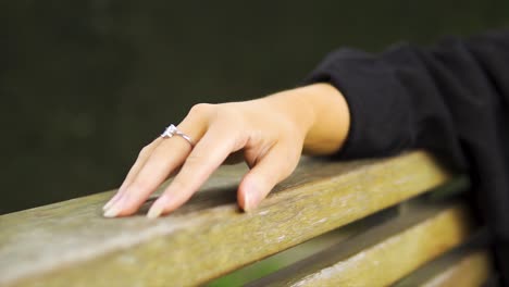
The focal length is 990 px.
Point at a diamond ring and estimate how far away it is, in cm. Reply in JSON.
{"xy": [176, 133], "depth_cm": 61.7}
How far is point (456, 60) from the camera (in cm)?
89.6
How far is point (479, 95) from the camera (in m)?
0.891
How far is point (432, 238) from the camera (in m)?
0.837
